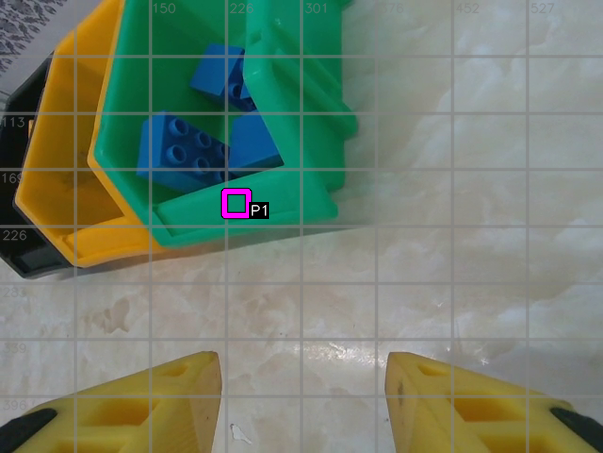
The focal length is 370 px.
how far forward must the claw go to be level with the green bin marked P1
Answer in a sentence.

Along the gripper's pointing direction, the green bin marked P1 lies ahead of the fingertips by 10.0 centimeters.

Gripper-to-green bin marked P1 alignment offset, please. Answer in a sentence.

For the TCP to aim directly at the green bin marked P1, the required in-plane correction is 3.2 centimeters to the left and 0.6 centimeters up.

